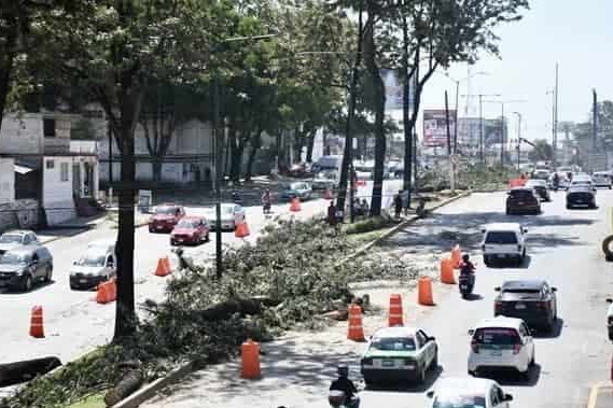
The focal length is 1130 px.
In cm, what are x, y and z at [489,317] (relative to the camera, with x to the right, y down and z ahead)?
(563, 348, 3492)

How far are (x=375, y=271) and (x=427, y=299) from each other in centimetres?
707

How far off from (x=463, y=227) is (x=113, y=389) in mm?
37863

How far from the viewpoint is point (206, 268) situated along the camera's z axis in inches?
1831

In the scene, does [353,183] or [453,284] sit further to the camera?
[353,183]

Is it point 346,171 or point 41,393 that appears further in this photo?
point 346,171

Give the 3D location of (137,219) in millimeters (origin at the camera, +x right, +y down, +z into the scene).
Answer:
(-10469, 934, 70178)

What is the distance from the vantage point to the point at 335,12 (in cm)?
6438

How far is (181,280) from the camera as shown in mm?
40566

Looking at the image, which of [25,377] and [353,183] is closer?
[25,377]

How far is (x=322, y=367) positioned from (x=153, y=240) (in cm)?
3316

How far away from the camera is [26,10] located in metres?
21.8

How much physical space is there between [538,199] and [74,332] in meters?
37.9

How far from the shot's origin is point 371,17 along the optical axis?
62.8 metres

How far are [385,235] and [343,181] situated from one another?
249 inches

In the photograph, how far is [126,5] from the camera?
28.3 meters

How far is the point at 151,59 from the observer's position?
3100 cm

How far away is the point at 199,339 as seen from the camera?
1193 inches

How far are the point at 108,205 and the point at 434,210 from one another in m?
21.9

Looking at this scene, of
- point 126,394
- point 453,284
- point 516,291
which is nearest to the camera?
point 126,394

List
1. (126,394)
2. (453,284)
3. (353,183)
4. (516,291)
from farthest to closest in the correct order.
(353,183), (453,284), (516,291), (126,394)

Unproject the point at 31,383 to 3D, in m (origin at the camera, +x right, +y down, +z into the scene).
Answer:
(-6.42, 4.20, 26.47)

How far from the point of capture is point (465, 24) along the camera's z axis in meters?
68.5
